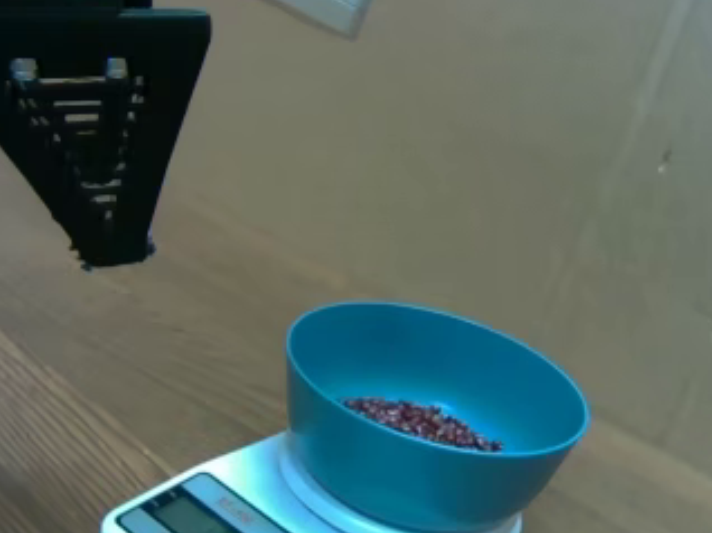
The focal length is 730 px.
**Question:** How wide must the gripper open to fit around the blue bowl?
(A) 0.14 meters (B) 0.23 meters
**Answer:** A

